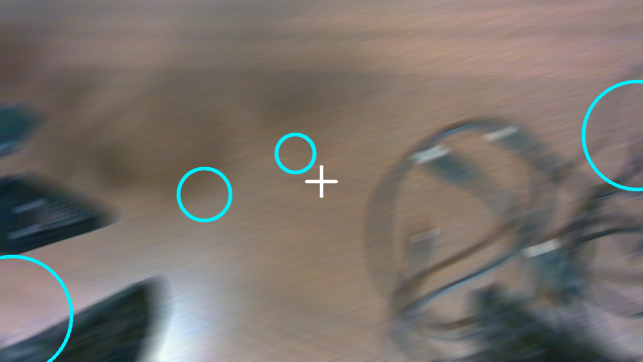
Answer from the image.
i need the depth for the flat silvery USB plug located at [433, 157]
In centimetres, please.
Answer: Approximately 27.4 cm.
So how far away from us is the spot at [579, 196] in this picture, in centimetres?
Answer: Approximately 24.1 cm.
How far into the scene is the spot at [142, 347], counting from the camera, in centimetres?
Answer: Approximately 8.6 cm.
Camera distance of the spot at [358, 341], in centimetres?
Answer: Approximately 26.9 cm.
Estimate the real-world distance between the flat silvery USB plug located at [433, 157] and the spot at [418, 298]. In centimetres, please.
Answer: Approximately 11.6 cm.
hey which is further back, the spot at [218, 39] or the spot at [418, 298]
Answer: The spot at [218, 39].
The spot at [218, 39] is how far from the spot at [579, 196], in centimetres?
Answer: Approximately 38.3 cm.
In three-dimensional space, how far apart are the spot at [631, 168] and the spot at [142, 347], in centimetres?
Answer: Approximately 31.0 cm.
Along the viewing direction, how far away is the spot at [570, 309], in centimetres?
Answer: Approximately 22.2 cm.
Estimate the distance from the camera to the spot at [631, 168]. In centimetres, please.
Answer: Approximately 23.0 cm.
